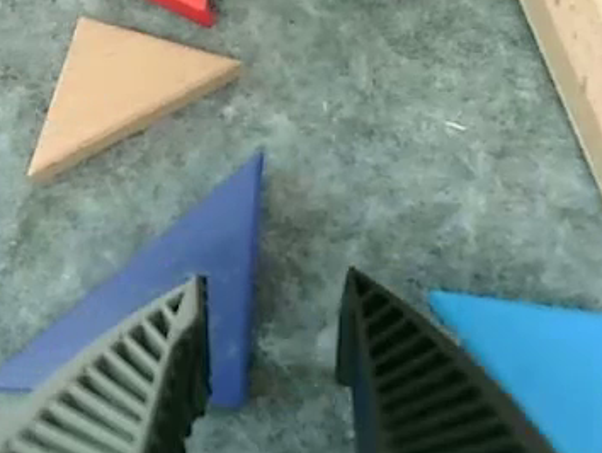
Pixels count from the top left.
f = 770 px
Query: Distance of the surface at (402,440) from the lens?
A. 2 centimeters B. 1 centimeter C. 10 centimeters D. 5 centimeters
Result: C
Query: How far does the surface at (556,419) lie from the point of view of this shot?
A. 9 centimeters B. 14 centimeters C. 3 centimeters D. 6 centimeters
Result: B
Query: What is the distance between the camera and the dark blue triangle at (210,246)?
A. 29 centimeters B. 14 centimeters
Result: B
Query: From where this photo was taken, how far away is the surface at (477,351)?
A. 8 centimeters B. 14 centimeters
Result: B
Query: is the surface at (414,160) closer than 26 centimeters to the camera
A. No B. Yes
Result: B
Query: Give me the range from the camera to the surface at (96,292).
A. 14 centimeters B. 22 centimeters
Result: A
